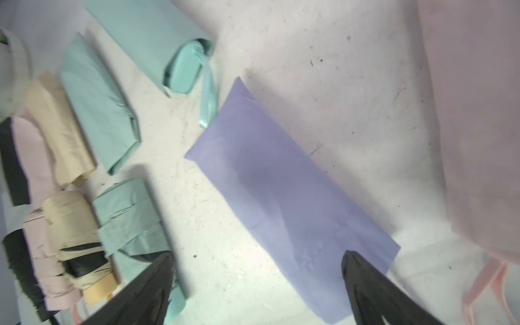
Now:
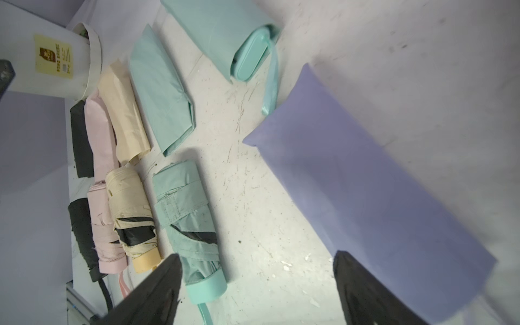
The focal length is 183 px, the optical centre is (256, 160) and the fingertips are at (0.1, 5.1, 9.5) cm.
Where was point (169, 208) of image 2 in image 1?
[115, 232]
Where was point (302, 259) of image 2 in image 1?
[253, 266]
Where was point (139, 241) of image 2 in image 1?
[88, 270]
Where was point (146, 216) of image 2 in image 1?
[96, 241]
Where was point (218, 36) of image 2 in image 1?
[145, 50]
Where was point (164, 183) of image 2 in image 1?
[108, 206]
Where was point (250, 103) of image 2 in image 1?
[193, 116]
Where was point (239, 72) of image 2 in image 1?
[175, 85]
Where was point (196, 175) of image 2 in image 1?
[145, 193]
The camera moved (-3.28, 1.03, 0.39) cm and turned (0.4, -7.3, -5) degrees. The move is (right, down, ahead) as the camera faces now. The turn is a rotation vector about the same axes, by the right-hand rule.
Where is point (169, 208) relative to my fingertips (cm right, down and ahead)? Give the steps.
Match in image 1: (115, 232)
Lens distortion: small
Corrected for the turn = (115, 232) rotated by (-0.4, 7.3, 5) degrees = (144, 217)
Disparity in x = 144 − 169 = -25 px
Pixels from centre = 144 − 256 = -112 px
Depth = (focal length × move right − pixels from centre × move ahead) ÷ disparity = (183 × (-3.28) − (-112) × 0.39) ÷ (-25) = (-600.24 − (-43.68)) ÷ (-25) = -556.56 ÷ (-25) = 22.3 cm
Right of the camera ≈ -10.6 cm
Down from the camera ≈ 5.4 cm
From the fingertips = (right, down, depth) − fingertips = (-10.6, 5.4, 22.3) − (0.1, 5.1, 9.5) = (-10.7, 0.3, 12.8) cm
If I closed now, would that point be between the fingertips? no
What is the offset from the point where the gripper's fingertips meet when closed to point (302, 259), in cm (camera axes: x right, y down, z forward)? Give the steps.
Match in image 1: (253, 266)
Lens distortion: small
Corrected for the turn = (253, 266) rotated by (-0.4, 7.3, 5) degrees = (267, 268)
Disparity in x = 267 − 302 = -35 px
Pixels from centre = 267 − 256 = 11 px
Depth = (focal length × move right − pixels from centre × move ahead) ÷ disparity = (183 × (-3.28) − 11 × 0.39) ÷ (-35) = (-600.24 − 4.29) ÷ (-35) = -604.53 ÷ (-35) = 17.3 cm
Right of the camera ≈ 4.4 cm
Down from the camera ≈ 8.7 cm
From the fingertips = (right, down, depth) − fingertips = (4.4, 8.7, 17.3) − (0.1, 5.1, 9.5) = (4.3, 3.6, 7.8) cm
If I closed now, would that point be between the fingertips? no
